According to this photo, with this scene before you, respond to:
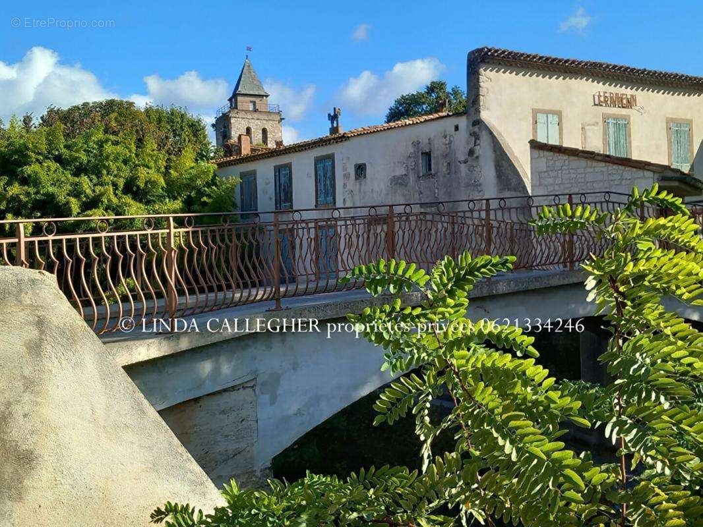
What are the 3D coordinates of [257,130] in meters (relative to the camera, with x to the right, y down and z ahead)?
(-8.10, -11.52, 56.50)

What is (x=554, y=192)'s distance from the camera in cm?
1487

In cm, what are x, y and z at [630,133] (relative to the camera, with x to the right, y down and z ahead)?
(741, -346, 1742)

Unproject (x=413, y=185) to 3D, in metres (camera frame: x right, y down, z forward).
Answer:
(1.61, -2.02, 16.92)

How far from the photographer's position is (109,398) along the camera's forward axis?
3014mm

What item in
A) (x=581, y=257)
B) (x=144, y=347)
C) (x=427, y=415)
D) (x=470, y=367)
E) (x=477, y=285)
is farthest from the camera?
(x=581, y=257)

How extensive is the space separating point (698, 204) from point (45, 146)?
1418 centimetres

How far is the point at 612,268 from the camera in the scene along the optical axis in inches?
89.6

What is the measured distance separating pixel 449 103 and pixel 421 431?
4315cm

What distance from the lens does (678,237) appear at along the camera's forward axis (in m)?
2.45

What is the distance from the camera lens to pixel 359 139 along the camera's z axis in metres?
17.9

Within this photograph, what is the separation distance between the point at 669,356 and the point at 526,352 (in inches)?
16.9

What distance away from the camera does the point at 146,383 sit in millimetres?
5270

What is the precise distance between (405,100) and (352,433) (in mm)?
35042

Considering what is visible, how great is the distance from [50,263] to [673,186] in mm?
12301

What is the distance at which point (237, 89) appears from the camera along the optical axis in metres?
59.7

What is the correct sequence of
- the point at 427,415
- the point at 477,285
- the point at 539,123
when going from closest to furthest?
1. the point at 427,415
2. the point at 477,285
3. the point at 539,123

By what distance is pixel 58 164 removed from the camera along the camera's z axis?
15242 mm

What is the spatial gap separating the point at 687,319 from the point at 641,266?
33.4 feet

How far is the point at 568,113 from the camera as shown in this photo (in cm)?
1650

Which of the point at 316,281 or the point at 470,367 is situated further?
the point at 316,281

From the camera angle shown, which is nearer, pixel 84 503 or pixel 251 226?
pixel 84 503

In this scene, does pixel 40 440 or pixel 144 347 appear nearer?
pixel 40 440
